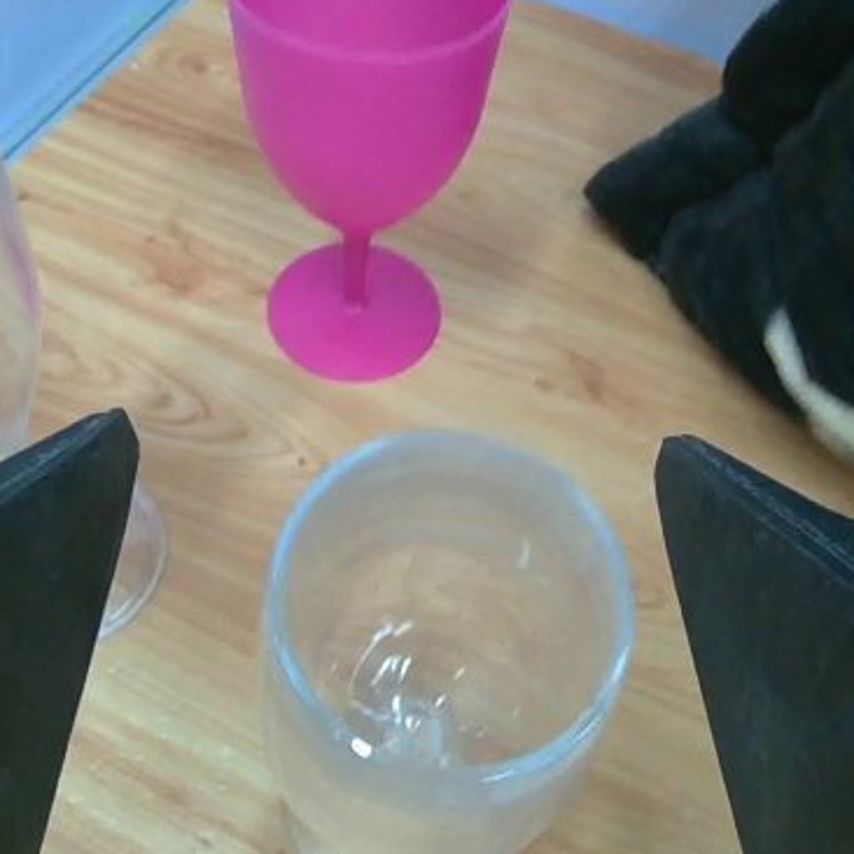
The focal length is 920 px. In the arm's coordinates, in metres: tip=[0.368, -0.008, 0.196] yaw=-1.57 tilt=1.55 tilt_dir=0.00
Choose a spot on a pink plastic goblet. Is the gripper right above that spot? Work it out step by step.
Pink plastic goblet: at (369, 1)
Going straight down, the gripper lands at: (355, 752)
Offset right in the image ≈ -0.010 m
Offset up in the image ≈ 0.204 m
Image right, in the arm's axes = (cos(yaw), sin(yaw)) = (cos(-1.57), sin(-1.57)) = (0.001, -1.000)
Image up, in the arm's axes = (-sin(yaw), cos(yaw)) = (1.000, 0.001)
Move = offset right × image right + offset up × image up = -0.010 × (0.001, -1.000) + 0.204 × (1.000, 0.001) = (0.204, 0.010) m
New position = tip + move = (0.368, -0.008) + (0.204, 0.010) = (0.572, 0.002) m
Length of the move = √(0.204² + 0.010²) = 0.204 m
Lined up (within 0.02 m)? 0.204 ≥ 0.02, so no
